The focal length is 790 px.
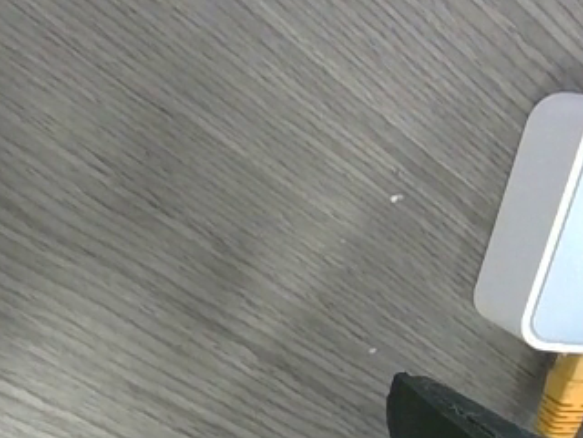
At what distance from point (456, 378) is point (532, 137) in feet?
0.247

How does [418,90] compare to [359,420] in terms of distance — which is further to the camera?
[359,420]

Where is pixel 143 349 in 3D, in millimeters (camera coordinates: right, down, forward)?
(-39, 34, 203)

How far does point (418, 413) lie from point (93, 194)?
9.5cm

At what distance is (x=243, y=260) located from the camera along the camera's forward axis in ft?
0.684

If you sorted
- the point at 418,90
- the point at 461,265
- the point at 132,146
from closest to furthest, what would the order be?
1. the point at 132,146
2. the point at 418,90
3. the point at 461,265

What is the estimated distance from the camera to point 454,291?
240 millimetres

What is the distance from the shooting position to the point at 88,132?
183 millimetres

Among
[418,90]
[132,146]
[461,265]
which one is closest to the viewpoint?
[132,146]

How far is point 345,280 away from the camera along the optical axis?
0.223m

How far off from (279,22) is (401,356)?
0.104 metres

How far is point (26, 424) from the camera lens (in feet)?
0.640

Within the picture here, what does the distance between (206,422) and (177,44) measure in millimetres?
103

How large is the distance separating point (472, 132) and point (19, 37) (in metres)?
0.124

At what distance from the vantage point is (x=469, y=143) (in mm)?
228

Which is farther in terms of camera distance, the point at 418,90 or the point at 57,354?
the point at 418,90

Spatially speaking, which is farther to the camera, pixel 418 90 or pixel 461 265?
pixel 461 265

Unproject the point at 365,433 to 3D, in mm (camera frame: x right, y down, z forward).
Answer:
(22, 66, 241)

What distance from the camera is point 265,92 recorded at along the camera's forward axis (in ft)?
0.653

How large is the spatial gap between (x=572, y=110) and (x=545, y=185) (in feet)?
0.067

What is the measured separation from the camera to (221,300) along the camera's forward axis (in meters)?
0.209

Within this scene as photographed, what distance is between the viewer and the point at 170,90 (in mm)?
188

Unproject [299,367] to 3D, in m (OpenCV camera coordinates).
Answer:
(0.002, 0.043, 0.225)
